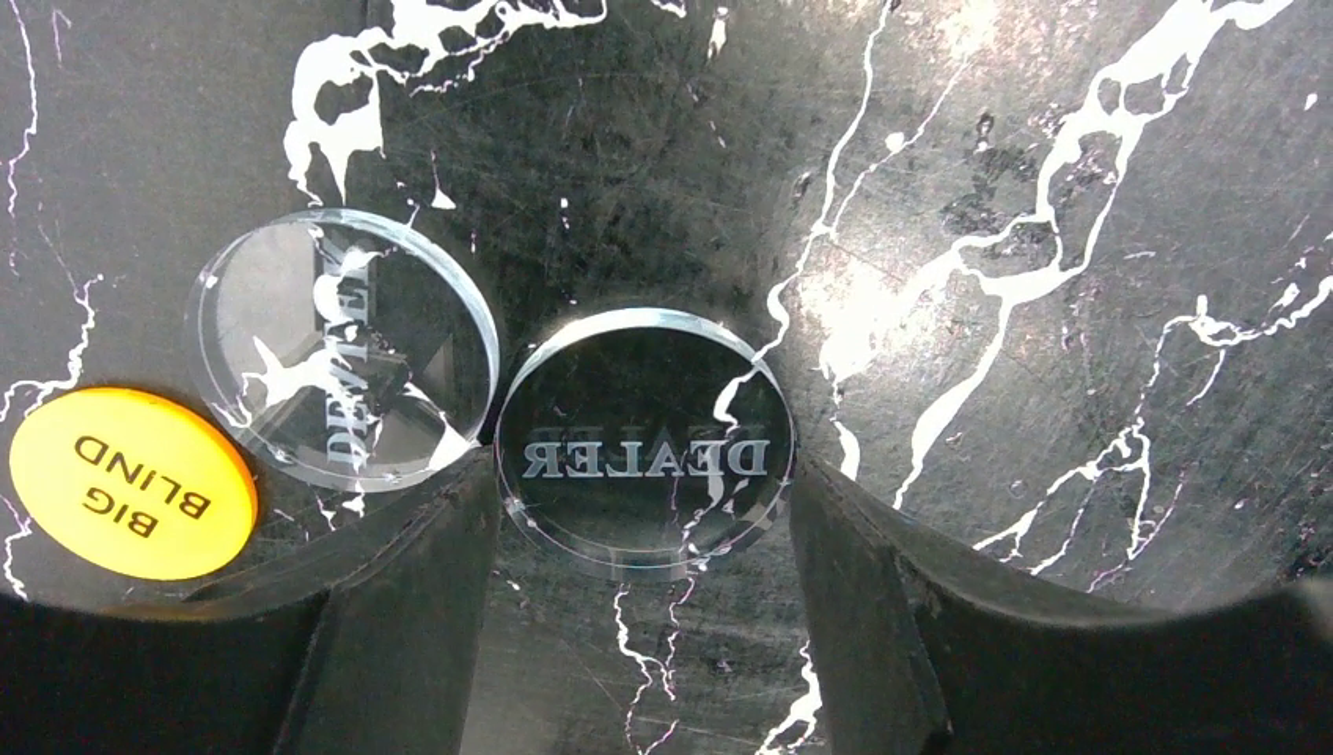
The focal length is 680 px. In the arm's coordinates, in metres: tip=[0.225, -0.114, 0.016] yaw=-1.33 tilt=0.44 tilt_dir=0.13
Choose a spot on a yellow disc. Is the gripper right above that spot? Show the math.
Yellow disc: at (131, 478)
Spot straight below the gripper: (643, 464)
Offset right in the image ≈ -0.110 m
Offset up in the image ≈ 0.000 m
Image right, in the arm's axes = (cos(yaw), sin(yaw)) = (cos(-1.33), sin(-1.33)) = (0.238, -0.971)
Image up, in the arm's axes = (-sin(yaw), cos(yaw)) = (0.971, 0.238)
Move = offset right · image right + offset up · image up = -0.110 · (0.238, -0.971) + 0.000 · (0.971, 0.238) = (-0.026, 0.107) m
Target = tip + move = (0.225, -0.114) + (-0.026, 0.107) = (0.199, -0.007) m
Distance to move = √((-0.026)² + 0.107²) = 0.110 m
Lined up (within 0.02 m)? 0.110 ≥ 0.02, so no
